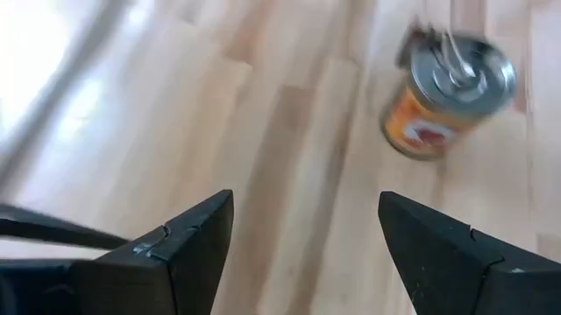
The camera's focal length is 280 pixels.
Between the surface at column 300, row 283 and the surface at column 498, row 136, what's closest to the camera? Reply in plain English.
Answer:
Between the surface at column 300, row 283 and the surface at column 498, row 136, the one more in the foreground is the surface at column 300, row 283.
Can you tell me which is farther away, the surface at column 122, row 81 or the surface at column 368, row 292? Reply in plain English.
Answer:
For the surface at column 122, row 81 versus the surface at column 368, row 292, the deeper object is the surface at column 122, row 81.
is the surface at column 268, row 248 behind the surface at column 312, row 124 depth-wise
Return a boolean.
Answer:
False
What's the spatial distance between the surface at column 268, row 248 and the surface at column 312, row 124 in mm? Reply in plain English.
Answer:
Measured in 3D, the distance from the surface at column 268, row 248 to the surface at column 312, row 124 is 137 mm.
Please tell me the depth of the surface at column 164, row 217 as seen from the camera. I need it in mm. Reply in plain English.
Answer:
The estimated depth of the surface at column 164, row 217 from the camera is 277 mm.
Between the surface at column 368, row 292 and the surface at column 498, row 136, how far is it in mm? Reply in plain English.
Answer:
The 3D distance between the surface at column 498, row 136 and the surface at column 368, row 292 comes to 213 mm.
